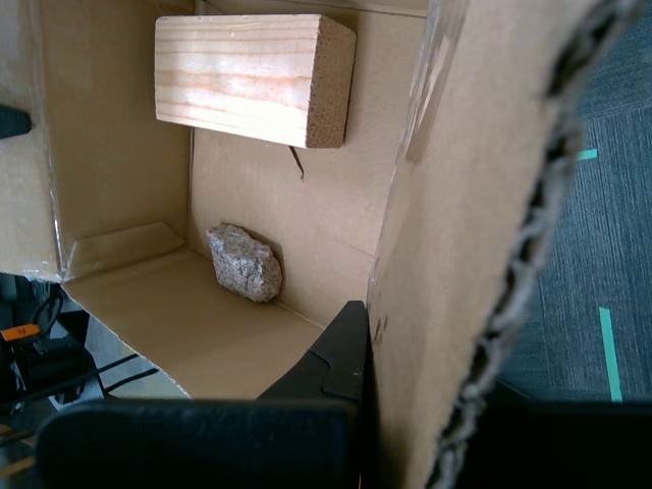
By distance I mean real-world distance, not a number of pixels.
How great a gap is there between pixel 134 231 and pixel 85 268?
41 mm

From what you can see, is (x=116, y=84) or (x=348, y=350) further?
(x=116, y=84)

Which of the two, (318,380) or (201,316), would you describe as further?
(201,316)

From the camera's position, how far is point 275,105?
7.83 inches

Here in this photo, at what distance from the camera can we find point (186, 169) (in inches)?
12.11

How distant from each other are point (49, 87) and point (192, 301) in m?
0.151

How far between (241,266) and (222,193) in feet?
0.198

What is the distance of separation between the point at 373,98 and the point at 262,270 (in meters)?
0.135

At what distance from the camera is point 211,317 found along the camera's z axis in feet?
0.891

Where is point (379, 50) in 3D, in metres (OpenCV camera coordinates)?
(0.023, -0.100, 0.199)

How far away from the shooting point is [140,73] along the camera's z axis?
25.0cm

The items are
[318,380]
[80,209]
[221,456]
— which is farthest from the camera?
[80,209]

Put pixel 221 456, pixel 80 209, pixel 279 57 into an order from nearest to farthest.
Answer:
pixel 221 456
pixel 279 57
pixel 80 209

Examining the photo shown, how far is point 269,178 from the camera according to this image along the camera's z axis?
268 mm

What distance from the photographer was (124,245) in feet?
0.943

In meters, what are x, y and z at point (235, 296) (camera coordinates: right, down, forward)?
(-0.071, 0.035, 0.295)

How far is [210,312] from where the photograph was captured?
0.276 m

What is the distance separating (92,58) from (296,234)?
157mm

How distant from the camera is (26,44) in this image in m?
0.202

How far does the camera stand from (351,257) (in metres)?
0.248

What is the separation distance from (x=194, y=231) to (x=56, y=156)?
0.116 m

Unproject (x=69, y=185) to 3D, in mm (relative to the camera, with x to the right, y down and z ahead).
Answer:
(-161, -39, 242)

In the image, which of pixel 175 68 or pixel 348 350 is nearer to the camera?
pixel 348 350
